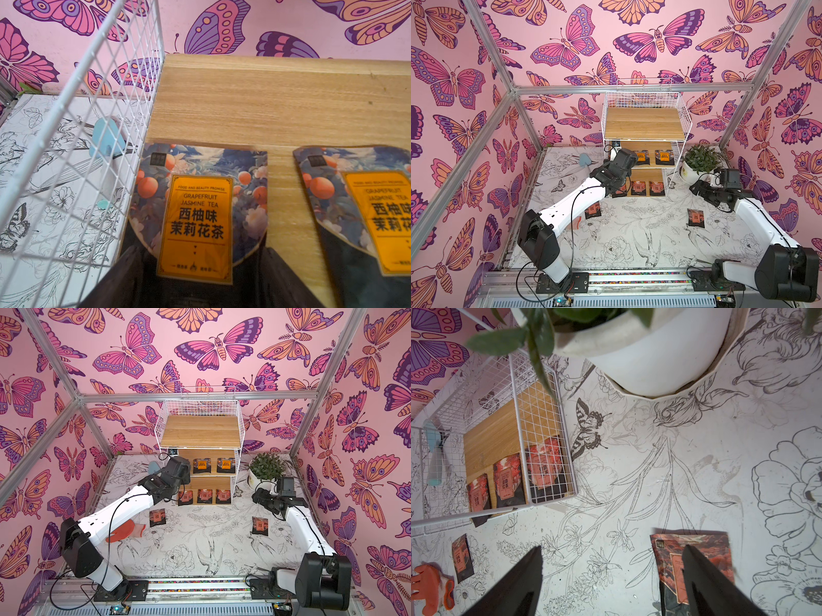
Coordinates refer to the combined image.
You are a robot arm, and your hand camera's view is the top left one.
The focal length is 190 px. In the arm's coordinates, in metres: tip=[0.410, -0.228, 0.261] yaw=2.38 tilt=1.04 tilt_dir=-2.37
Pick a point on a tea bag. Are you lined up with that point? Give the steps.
Tea bag: at (197, 206)
Spot straight below the gripper: (202, 257)
Offset right in the picture ≈ -0.002 m
Offset up in the picture ≈ 0.021 m
Picture right, in the arm's axes = (cos(yaw), sin(yaw)) = (cos(2.38), sin(2.38)) = (-0.724, 0.690)
Picture up, in the arm's axes = (-sin(yaw), cos(yaw)) = (-0.690, -0.724)
Move = offset right × picture right + offset up × picture up = -0.002 × (-0.724, 0.690) + 0.021 × (-0.690, -0.724) = (-0.013, -0.017) m
Goal = tip + move = (0.410, -0.228) + (-0.013, -0.017) = (0.397, -0.245) m
Distance to move = √((-0.013)² + (-0.017)²) = 0.021 m
Lined up (within 0.02 m)? 0.021 ≥ 0.02, so no
